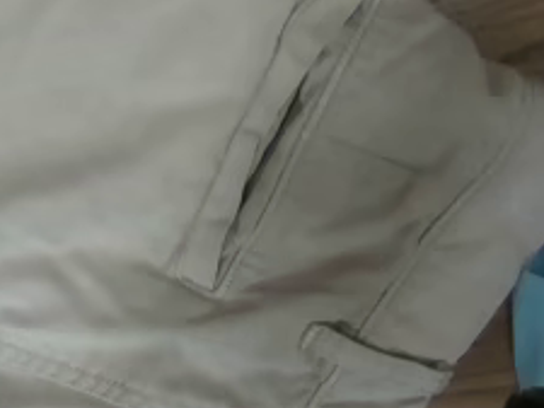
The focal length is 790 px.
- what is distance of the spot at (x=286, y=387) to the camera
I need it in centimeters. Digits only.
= 30.2
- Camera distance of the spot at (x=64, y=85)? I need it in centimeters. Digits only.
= 30.0
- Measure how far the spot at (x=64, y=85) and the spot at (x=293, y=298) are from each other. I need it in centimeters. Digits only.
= 12.0
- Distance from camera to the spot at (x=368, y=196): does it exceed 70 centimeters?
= no
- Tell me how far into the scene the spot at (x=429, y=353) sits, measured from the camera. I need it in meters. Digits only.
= 0.297
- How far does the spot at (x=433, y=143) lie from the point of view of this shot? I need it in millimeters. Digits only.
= 283
